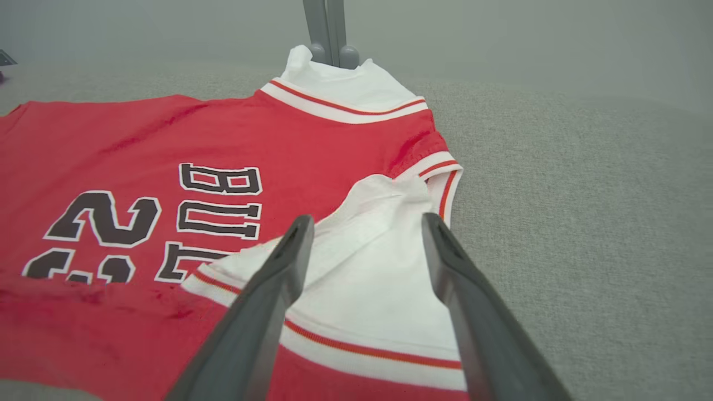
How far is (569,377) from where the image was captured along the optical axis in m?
0.145

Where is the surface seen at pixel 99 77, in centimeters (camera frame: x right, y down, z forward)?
(-29.2, -13.9, 30.3)

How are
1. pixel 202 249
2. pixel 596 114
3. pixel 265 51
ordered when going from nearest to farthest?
pixel 202 249 → pixel 596 114 → pixel 265 51

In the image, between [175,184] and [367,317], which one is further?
[175,184]

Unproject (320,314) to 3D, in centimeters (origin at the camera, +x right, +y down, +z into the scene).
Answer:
(-1.8, 6.1, 14.5)

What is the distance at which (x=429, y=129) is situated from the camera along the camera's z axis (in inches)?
8.75

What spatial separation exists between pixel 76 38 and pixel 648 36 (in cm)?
120.6

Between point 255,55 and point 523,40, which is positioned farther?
point 255,55

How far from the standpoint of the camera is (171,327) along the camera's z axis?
6.06 inches

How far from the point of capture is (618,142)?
0.786ft

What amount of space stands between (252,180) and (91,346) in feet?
0.443

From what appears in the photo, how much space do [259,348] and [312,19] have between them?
1.962 feet

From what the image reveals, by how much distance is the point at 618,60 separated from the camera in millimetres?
462

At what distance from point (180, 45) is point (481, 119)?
688 millimetres

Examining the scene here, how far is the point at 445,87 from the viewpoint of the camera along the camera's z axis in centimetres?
28.3

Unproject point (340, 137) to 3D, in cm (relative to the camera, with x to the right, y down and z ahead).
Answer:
(-1.3, -5.1, 23.0)

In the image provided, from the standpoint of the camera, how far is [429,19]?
479 mm

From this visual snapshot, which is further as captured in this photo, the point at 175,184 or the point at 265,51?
the point at 265,51

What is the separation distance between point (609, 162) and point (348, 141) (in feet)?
0.724

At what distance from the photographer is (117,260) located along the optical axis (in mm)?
178

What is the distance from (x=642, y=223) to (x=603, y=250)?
0.157ft

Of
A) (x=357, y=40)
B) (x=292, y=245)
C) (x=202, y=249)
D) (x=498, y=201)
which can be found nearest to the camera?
(x=292, y=245)

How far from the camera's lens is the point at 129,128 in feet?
0.795
